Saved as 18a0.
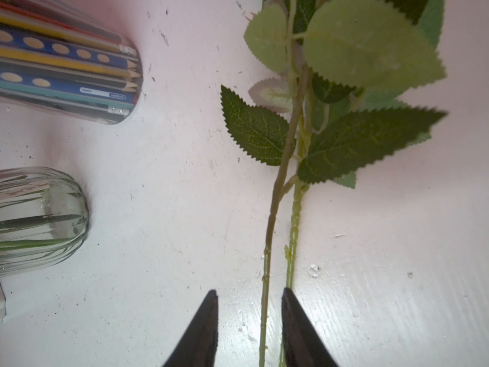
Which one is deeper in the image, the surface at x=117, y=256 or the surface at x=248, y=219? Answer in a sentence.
The surface at x=117, y=256 is deeper.
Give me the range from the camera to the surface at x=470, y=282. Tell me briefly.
About 11.6 centimeters.
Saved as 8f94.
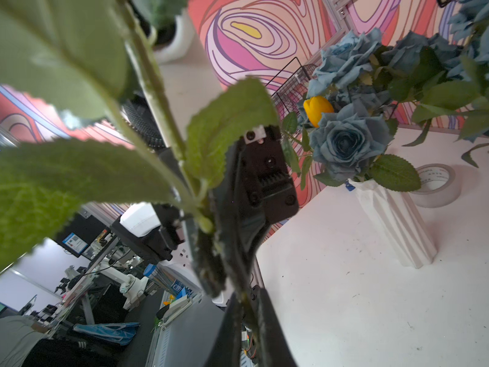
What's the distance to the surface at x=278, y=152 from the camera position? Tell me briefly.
About 14.0 centimeters.
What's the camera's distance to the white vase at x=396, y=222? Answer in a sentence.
Its depth is about 37.5 centimeters.
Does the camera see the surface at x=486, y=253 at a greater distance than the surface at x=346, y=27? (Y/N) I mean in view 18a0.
Y
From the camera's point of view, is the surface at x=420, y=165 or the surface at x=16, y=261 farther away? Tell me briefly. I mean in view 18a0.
The surface at x=16, y=261, I'd say.
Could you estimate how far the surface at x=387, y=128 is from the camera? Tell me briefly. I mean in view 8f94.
About 23.8 centimeters from the camera.
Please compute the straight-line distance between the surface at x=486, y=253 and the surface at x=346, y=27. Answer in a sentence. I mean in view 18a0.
The distance is about 14.1 centimeters.
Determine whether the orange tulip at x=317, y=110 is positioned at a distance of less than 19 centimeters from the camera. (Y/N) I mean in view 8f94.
N
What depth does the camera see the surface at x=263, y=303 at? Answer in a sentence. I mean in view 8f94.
Its depth is about 8.2 centimeters.
